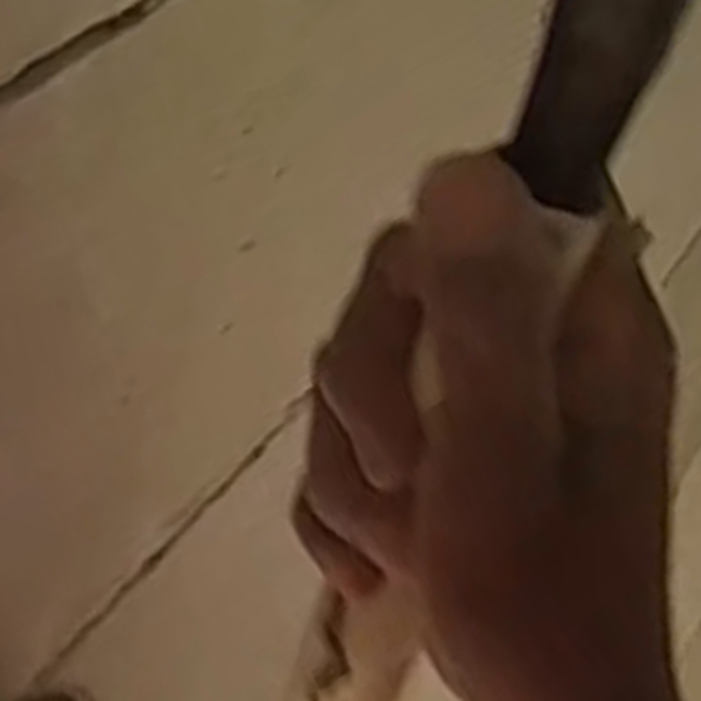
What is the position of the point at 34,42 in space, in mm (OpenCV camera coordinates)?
(-96, -94, 458)

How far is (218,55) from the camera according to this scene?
547mm

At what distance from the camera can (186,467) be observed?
0.576 meters

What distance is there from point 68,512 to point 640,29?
327 mm

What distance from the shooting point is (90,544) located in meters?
0.541

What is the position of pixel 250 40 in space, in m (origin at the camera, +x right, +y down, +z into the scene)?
(-0.038, -0.116, 0.559)

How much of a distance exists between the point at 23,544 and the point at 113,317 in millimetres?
80

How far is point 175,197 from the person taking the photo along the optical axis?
539 mm

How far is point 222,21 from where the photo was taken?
0.544 m

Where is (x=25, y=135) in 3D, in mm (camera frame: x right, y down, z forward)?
(-100, -66, 466)

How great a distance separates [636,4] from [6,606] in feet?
1.112

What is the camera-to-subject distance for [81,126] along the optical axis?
48.6cm

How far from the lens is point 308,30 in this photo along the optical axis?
588mm

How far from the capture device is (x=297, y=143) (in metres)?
0.601

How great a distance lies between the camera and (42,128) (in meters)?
0.472

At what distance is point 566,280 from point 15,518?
280 millimetres

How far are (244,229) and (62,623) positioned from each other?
0.521 feet
